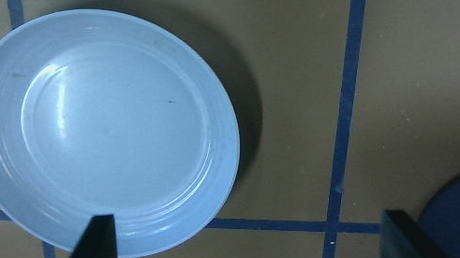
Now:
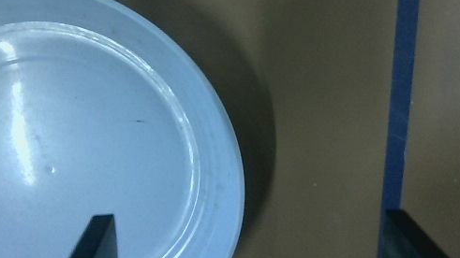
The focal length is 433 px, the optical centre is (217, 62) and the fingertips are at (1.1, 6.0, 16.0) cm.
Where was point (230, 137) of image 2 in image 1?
[231, 115]
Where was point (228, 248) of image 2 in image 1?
[227, 187]
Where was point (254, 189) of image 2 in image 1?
[247, 148]
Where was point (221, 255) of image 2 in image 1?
[223, 191]
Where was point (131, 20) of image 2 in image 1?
[168, 37]
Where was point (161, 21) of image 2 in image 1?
[188, 37]
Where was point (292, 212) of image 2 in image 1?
[272, 164]
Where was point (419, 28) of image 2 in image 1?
[361, 45]
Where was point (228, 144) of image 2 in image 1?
[230, 119]
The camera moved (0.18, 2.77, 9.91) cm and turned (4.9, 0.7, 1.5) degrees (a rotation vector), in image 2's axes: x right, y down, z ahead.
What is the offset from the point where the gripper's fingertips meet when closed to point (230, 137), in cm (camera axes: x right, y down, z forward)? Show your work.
In image 1: (231, 115)
Lens distortion: small
Without the rotation = (231, 115) rotated by (-4.9, -0.7, -1.5) degrees = (228, 153)
Disparity in y = 153 - 137 = 16 px
Pixels from centre = 153 - 62 = 91 px
Depth = (focal length × move down - pixels from centre × move ahead) / disparity = (433 × 2.77 - 91 × 9.91) / 16 = (1199.41 - 901.81) / 16 = 297.6 / 16 = 18.6 cm
Right of the camera = (x - centre x) × depth / focal length = (230 - 217) × 18.6 / 433 = 0.6 cm
Down from the camera = (y - centre y) × depth / focal length = (137 - 62) × 18.6 / 433 = 3.2 cm
Offset = (right, down, depth) - fingertips = (0.6, 3.2, 18.6) - (1.1, 6.0, 16.0) = (-0.5, -2.8, 2.6) cm
Between the fingers? no
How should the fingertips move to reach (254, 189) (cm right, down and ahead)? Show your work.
In image 1: (247, 148)
Lens distortion: small
Without the rotation = (247, 148) rotated by (-4.9, -0.7, -1.5) degrees = (245, 186)
Disparity in x = 245 - 254 = -9 px, too small to triangulate
Estimated depth ≈ 22.6 cm
Right of the camera = (x - centre x) × depth / focal length = (254 - 217) × 22.6 / 433 = 1.9 cm
Down from the camera = (y - centre y) × depth / focal length = (189 - 62) × 22.6 / 433 = 6.6 cm
Offset = (right, down, depth) - fingertips = (1.9, 6.6, 22.6) - (1.1, 6.0, 16.0) = (0.8, 0.6, 6.6) cm
Between the fingers? no
